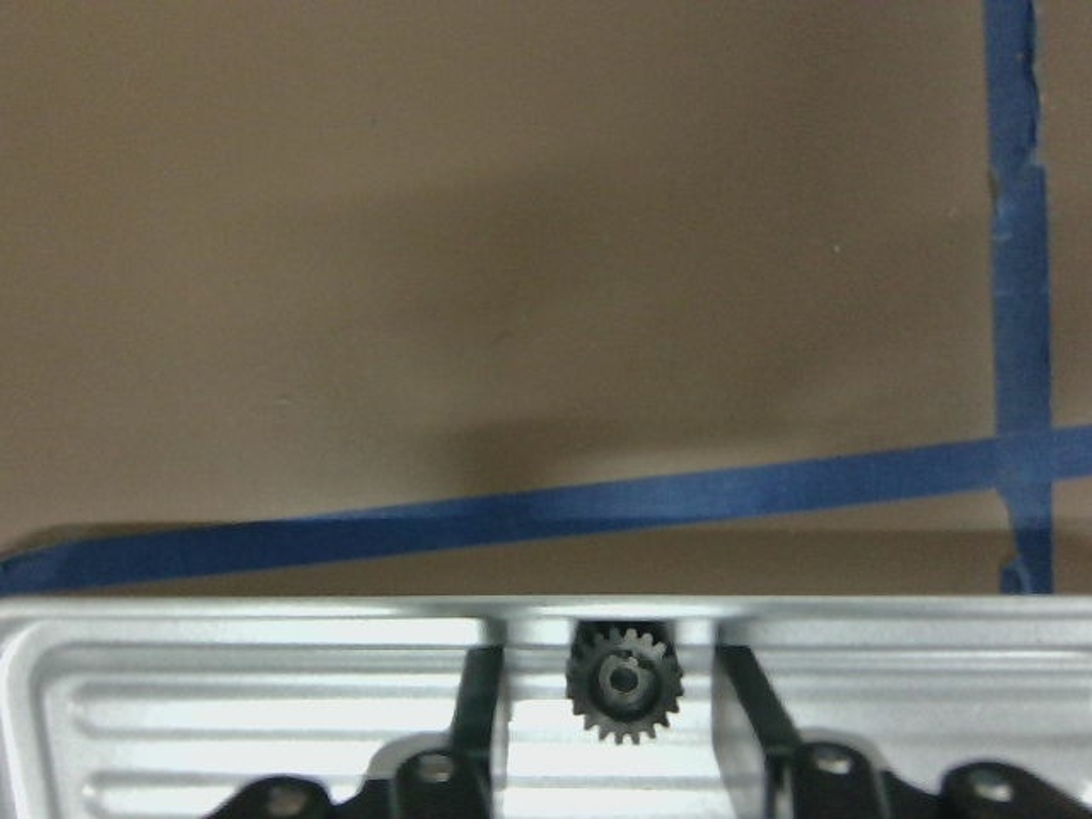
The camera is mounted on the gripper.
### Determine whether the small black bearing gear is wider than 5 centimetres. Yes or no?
no

